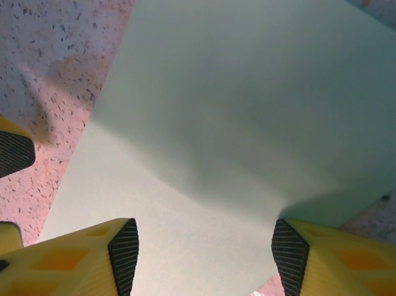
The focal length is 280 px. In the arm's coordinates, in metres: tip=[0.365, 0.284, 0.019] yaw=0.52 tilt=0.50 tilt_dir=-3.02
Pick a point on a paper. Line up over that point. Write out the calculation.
Paper: pixel (259, 83)
Going straight down, the gripper lands at: (221, 215)
Offset right in the image ≈ 0.013 m
Offset up in the image ≈ 0.049 m
Image right, in the arm's axes = (cos(yaw), sin(yaw)) = (cos(0.52), sin(0.52)) = (0.868, 0.497)
Image up, in the arm's axes = (-sin(yaw), cos(yaw)) = (-0.497, 0.868)
Move = offset right × image right + offset up × image up = 0.013 × (0.868, 0.497) + 0.049 × (-0.497, 0.868) = (-0.013, 0.049) m
Goal = tip + move = (0.365, 0.284) + (-0.013, 0.049) = (0.352, 0.333) m
Length of the move = √((-0.013)² + 0.049²) = 0.051 m
Lined up already (within 0.02 m)? 0.051 ≥ 0.02, so no
